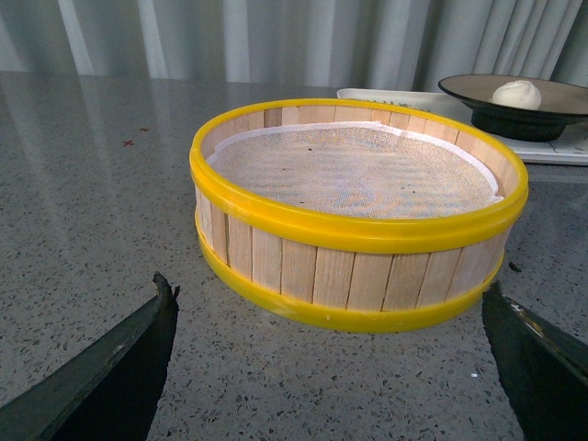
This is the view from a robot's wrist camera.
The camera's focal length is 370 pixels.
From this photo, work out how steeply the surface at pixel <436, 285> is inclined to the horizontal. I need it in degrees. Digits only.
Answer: 88
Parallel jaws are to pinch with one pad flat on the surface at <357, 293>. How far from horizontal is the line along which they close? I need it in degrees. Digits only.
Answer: 1
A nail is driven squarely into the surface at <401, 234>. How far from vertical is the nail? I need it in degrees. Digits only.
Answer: 65
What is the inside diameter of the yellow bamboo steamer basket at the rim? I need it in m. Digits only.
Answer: 0.22
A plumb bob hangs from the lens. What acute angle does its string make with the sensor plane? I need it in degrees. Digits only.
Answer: 31
